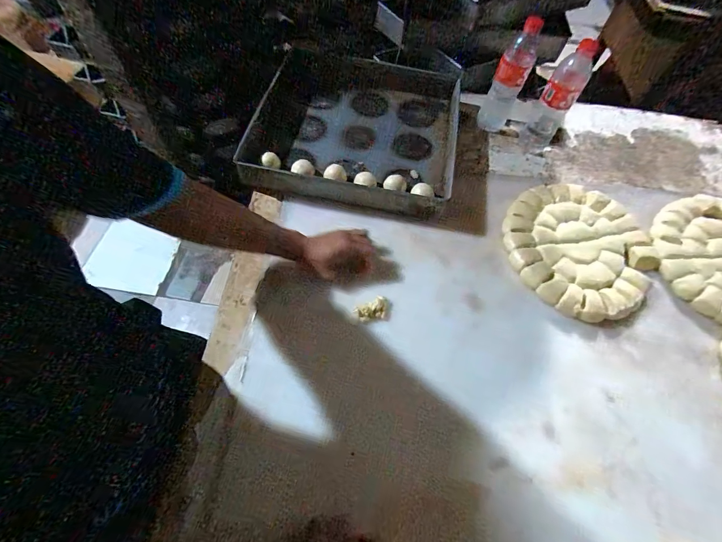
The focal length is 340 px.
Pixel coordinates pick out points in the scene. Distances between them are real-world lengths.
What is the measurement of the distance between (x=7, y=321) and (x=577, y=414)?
75.6 cm

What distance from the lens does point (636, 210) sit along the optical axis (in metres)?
0.707

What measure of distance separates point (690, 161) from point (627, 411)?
682 mm

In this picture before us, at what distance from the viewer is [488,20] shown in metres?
0.831

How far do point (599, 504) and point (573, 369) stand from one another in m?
0.179

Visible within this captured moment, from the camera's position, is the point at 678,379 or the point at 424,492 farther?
the point at 678,379

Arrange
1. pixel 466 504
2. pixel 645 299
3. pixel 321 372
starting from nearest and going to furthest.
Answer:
pixel 466 504
pixel 321 372
pixel 645 299

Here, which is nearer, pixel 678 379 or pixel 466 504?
pixel 466 504

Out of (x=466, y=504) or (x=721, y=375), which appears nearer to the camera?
(x=466, y=504)

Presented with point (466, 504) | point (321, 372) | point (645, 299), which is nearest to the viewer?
point (466, 504)

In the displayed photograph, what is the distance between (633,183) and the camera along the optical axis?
0.782 meters

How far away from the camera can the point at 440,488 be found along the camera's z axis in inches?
17.43

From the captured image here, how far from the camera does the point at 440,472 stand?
45.4 centimetres

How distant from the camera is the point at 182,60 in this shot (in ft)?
1.911

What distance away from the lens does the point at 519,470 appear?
475 millimetres

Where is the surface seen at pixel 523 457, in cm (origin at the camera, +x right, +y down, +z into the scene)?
(23.0, 26.3, 48.1)

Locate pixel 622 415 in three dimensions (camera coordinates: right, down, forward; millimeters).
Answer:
(392, 216, 510)

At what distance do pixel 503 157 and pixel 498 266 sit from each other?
12.59 inches

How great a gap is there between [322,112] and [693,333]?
856 mm

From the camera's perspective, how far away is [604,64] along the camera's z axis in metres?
1.892

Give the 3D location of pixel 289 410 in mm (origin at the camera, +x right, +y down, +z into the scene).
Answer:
(-106, 206, 500)

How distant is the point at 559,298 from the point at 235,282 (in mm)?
558

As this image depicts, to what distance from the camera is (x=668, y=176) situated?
78.7cm
